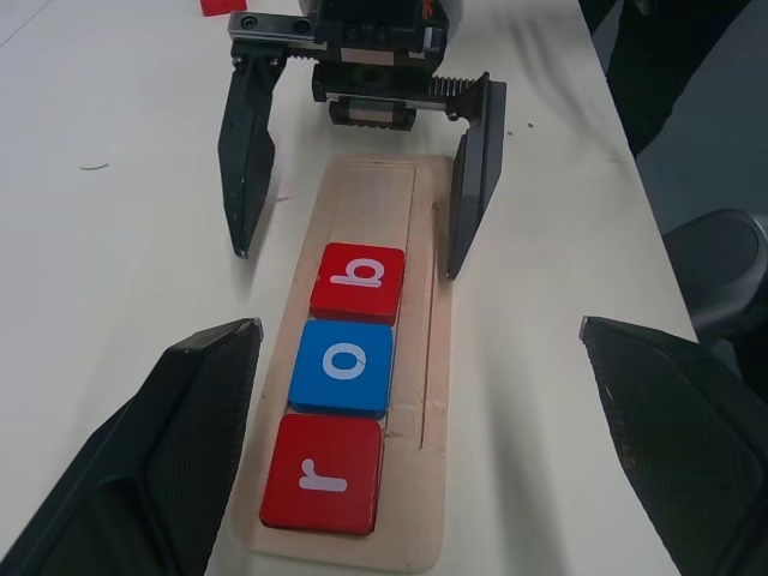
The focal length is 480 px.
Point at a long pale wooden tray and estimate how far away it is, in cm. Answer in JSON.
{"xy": [385, 201], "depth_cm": 20.4}
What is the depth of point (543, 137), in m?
0.23
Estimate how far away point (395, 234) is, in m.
0.19
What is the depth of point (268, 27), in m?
0.16
